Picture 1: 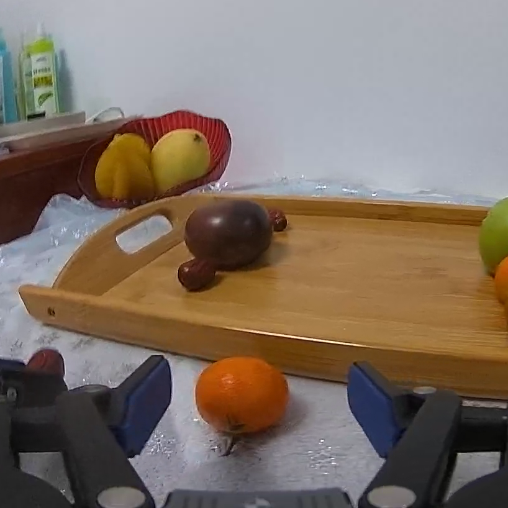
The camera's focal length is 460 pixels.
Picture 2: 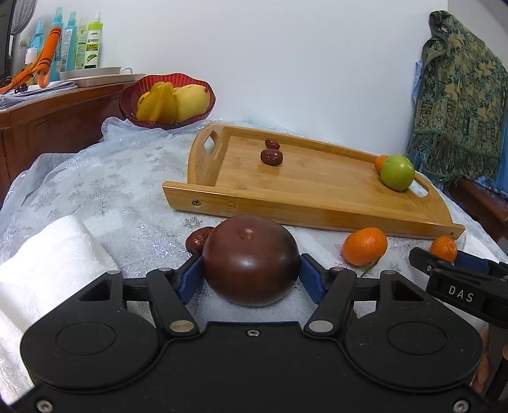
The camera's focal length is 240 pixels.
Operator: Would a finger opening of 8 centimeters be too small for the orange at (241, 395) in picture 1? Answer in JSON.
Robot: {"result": false}
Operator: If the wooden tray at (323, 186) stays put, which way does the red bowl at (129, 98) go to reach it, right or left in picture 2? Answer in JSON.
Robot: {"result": "right"}
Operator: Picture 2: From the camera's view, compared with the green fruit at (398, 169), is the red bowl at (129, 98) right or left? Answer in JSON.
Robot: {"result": "left"}
